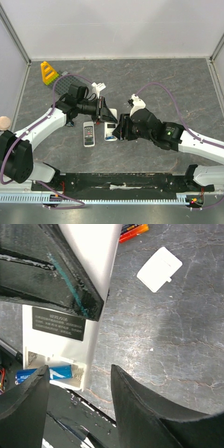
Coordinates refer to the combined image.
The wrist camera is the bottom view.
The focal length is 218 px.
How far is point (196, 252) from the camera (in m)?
0.261
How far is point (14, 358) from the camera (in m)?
0.438
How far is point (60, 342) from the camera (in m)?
0.151
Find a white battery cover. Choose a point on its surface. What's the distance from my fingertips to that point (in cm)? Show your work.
Where the fingertips would meet: pixel (79, 370), depth ≈ 14.9 cm
White battery cover: pixel (158, 269), depth ≈ 28.4 cm
Forward = object depth - fingertip depth = 28.4 - 14.9 = 13.5 cm
Right of the fingertips ≈ 10.2 cm
Down from the fingertips ≈ -11.6 cm
Total distance = sqrt(forward^2 + right^2 + down^2) = sqrt(13.5^2 + 10.2^2 + (-11.6)^2) = 20.5 cm
